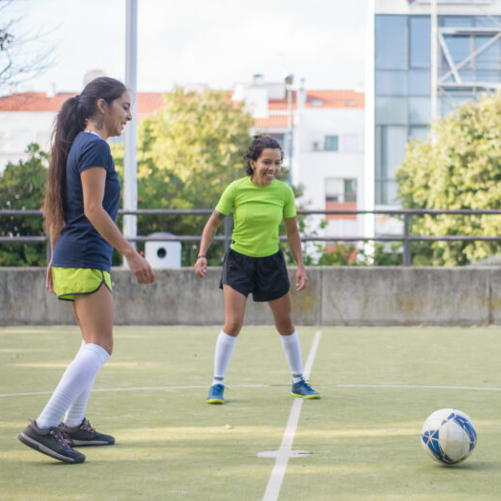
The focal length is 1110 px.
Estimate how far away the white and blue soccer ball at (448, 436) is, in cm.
581.2
